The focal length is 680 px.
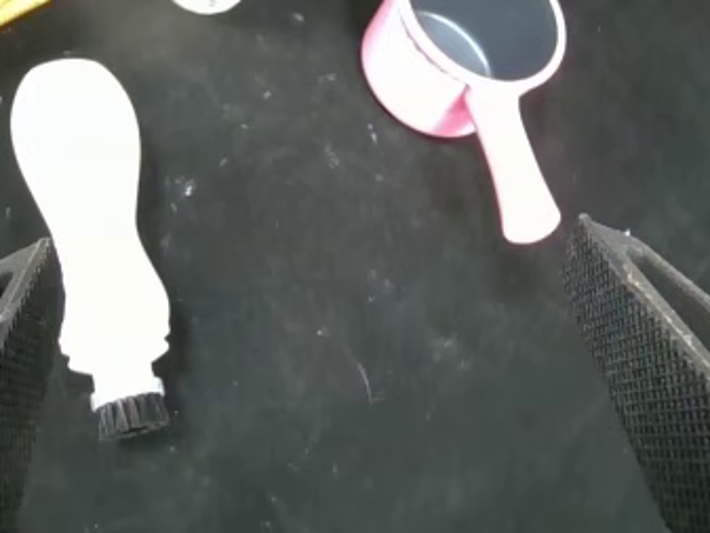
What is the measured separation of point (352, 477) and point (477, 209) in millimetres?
149

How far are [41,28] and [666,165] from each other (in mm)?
346

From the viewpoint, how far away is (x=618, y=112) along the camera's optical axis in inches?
16.53

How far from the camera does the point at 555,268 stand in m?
0.360

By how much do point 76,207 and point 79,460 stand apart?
0.095 m

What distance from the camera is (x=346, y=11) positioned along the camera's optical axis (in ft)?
1.197

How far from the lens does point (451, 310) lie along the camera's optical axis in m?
0.326

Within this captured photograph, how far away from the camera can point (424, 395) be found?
1.001 ft

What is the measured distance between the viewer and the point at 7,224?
259 millimetres

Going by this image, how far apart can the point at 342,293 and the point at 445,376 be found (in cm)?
5.9

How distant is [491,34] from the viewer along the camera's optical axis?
365mm

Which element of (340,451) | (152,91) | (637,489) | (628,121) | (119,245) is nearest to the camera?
(119,245)

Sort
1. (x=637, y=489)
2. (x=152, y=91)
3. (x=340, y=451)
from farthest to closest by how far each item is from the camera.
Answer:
(x=637, y=489) > (x=152, y=91) > (x=340, y=451)

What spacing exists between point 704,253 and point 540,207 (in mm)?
169

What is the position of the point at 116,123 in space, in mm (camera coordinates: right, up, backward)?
(-94, 57, -260)

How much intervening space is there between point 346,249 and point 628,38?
254 millimetres

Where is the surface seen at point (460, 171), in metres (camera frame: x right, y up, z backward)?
(0.052, 0.048, -0.357)

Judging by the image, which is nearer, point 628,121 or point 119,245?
point 119,245

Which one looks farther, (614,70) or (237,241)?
(614,70)

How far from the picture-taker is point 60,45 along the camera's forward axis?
11.57 inches

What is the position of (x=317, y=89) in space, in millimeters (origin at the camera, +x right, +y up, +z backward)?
(-20, 88, -340)

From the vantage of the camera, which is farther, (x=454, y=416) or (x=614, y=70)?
(x=614, y=70)

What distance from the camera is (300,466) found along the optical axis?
0.892 feet
